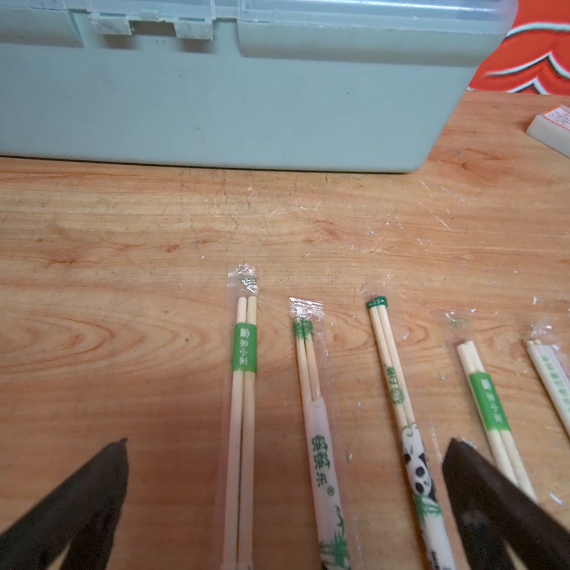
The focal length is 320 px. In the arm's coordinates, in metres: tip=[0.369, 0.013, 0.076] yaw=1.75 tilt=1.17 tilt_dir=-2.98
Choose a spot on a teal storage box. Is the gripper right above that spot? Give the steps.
Teal storage box: pixel (248, 84)
Going straight down, the gripper lands at: (277, 491)
Offset right in the image: about -0.022 m
Offset up in the image: about 0.204 m
Image right, in the arm's axes = (cos(yaw), sin(yaw)) = (cos(1.75), sin(1.75)) = (-0.178, 0.984)
Image up, in the arm's axes = (-sin(yaw), cos(yaw)) = (-0.984, -0.178)
Move = offset right * image right + offset up * image up = -0.022 * (-0.178, 0.984) + 0.204 * (-0.984, -0.178) = (-0.197, -0.058) m
Goal = tip + move = (0.369, 0.013) + (-0.197, -0.058) = (0.172, -0.045) m
Distance to move = sqrt((-0.197)^2 + (-0.058)^2) = 0.205 m
Lined up (within 0.02 m)? 0.205 >= 0.02, so no
